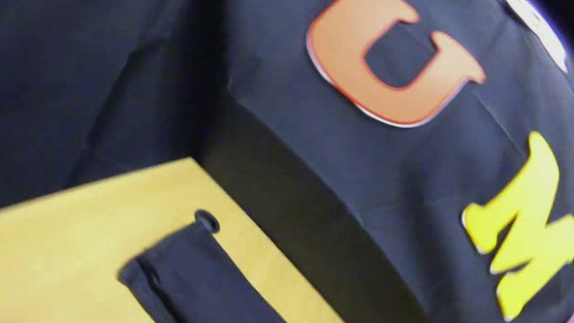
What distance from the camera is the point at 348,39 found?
1.726ft

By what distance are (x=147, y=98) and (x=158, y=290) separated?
47.7 centimetres

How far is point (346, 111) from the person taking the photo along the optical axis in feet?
1.77

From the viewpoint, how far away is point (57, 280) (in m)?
0.22

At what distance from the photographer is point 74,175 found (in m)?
0.62

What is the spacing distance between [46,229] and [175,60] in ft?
1.54

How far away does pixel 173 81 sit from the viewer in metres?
0.61

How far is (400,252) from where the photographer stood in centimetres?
54.4

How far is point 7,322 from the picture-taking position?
0.502ft

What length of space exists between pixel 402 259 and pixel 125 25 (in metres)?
0.73

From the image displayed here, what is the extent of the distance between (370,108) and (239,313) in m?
0.43

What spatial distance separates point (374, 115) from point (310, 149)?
0.14 m

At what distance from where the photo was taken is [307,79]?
1.786 feet

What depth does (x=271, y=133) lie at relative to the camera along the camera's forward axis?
56.8cm

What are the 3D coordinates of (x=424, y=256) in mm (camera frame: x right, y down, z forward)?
(279, 178, 536)

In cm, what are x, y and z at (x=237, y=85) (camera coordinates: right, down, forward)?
(-8.3, -16.2, 56.9)

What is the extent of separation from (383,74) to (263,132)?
0.26m

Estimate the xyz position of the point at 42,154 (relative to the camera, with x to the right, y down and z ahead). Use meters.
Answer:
(-0.530, -0.043, 0.534)
